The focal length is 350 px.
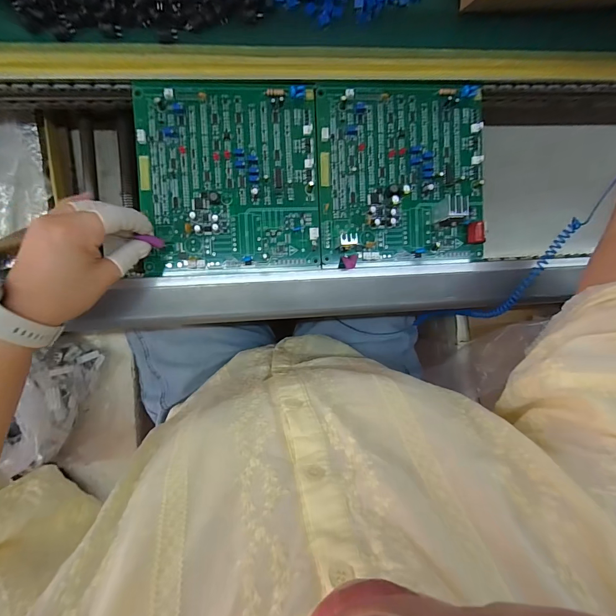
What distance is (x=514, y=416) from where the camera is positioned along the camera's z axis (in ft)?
0.915

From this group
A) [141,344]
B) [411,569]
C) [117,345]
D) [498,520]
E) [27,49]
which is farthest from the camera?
[117,345]

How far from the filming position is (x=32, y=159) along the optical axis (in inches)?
16.14

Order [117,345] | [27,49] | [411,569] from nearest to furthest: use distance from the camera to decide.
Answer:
[411,569]
[27,49]
[117,345]

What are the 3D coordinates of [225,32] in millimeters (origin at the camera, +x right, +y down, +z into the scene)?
(-80, -267, 341)

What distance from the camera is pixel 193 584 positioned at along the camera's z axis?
0.184 metres

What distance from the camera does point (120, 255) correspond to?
0.298 m

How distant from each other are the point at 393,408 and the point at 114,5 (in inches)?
16.88

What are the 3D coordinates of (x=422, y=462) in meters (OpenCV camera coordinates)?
(0.076, 0.103, 0.235)

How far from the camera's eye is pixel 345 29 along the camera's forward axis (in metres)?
0.356

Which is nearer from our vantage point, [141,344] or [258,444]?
[258,444]

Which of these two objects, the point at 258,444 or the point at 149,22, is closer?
the point at 258,444

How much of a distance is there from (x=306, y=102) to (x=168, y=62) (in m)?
0.136

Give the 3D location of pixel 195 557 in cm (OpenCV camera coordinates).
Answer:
(-6.4, 14.1, 19.5)

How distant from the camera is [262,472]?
0.775 ft

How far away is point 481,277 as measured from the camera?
0.379 meters

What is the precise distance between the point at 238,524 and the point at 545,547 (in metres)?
0.169

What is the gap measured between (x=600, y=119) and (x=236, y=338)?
1.855ft

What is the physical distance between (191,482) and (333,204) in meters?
0.287

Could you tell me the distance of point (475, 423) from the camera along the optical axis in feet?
0.870

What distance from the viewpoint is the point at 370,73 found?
1.220 feet

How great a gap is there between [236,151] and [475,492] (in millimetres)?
354

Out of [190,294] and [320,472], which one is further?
[190,294]
